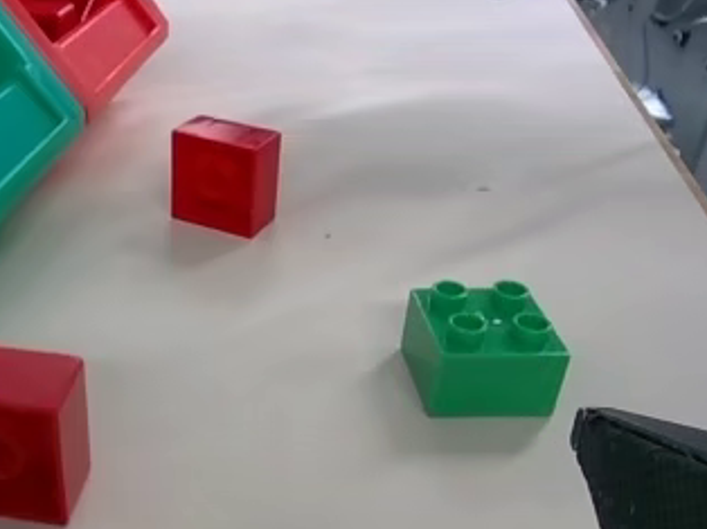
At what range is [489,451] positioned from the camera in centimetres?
21.6

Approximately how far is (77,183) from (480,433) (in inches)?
7.27

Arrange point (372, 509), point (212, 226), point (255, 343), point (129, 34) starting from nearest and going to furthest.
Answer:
1. point (372, 509)
2. point (255, 343)
3. point (212, 226)
4. point (129, 34)

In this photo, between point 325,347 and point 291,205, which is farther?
point 291,205

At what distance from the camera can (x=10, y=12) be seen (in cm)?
29.4

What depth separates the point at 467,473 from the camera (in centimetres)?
20.8

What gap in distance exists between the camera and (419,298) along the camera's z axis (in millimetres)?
240

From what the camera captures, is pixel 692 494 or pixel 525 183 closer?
pixel 692 494

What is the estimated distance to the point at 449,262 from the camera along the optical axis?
299 millimetres

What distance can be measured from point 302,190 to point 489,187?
7.1 centimetres

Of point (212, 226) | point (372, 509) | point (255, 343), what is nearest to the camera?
point (372, 509)

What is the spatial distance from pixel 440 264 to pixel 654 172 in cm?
12.5

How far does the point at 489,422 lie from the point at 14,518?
117mm

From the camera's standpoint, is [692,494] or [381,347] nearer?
[692,494]

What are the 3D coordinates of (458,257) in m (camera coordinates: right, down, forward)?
(0.033, -0.002, 0.302)

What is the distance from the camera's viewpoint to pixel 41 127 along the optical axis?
282 mm

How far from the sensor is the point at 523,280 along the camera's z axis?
0.958 ft

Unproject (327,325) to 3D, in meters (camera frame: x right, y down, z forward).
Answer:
(-0.008, 0.018, 0.259)

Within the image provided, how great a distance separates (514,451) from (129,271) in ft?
0.426

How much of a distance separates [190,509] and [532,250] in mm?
165

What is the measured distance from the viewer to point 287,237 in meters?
0.304

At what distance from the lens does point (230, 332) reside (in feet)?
0.822

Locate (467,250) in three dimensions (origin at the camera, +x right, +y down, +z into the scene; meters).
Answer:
(0.036, -0.004, 0.306)
